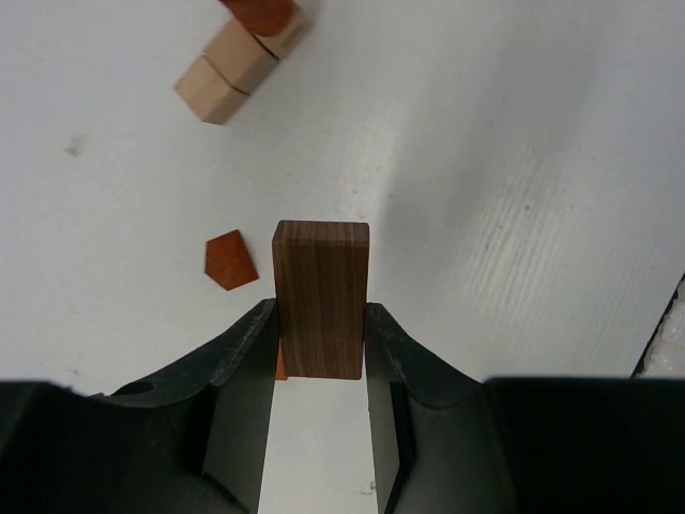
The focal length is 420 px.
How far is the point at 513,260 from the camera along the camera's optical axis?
0.923 feet

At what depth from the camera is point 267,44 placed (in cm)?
25.2

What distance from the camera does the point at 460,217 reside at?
0.923 ft

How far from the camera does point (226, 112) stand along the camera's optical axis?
282 mm

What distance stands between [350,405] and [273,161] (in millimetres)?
193

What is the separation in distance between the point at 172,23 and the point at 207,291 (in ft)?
0.633

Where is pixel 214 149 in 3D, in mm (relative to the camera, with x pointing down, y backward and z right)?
(-82, -300, -89)

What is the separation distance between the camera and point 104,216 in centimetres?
32.7

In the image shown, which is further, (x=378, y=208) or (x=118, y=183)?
(x=118, y=183)

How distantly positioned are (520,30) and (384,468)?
0.266 metres

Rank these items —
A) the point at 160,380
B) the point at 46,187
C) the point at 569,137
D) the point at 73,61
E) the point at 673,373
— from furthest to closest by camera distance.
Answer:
the point at 46,187 > the point at 73,61 > the point at 673,373 > the point at 569,137 > the point at 160,380

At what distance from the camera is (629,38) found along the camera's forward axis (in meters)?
0.243

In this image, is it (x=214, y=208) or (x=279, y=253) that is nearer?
(x=279, y=253)

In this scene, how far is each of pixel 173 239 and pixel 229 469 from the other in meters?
0.268

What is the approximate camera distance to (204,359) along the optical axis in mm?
92

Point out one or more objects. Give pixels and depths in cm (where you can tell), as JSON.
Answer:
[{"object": "reddish-brown disc", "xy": [258, 12]}, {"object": "white table", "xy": [514, 161], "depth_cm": 26.8}, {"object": "dark brown block", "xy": [319, 269], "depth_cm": 13.0}]

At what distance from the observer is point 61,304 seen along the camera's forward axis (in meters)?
0.352

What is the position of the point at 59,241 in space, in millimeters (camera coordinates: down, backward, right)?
(-18, -339, -229)
